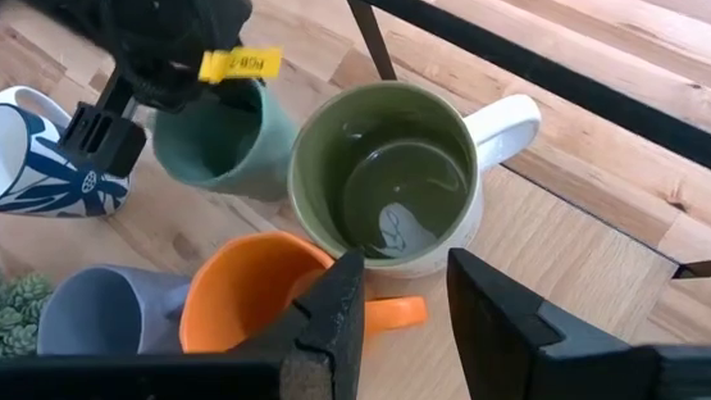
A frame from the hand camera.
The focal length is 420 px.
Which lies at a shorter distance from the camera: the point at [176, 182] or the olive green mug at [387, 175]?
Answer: The olive green mug at [387, 175] sits closer.
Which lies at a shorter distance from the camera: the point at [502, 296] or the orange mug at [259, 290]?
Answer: The point at [502, 296] sits closer.
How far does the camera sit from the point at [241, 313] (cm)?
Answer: The point at [241, 313] sits about 24.5 centimetres away.
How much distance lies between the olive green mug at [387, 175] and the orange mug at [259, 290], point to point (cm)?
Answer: 11.6 centimetres
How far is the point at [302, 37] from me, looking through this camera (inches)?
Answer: 15.5 inches.
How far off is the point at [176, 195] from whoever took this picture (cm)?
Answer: The depth is 40.0 centimetres.
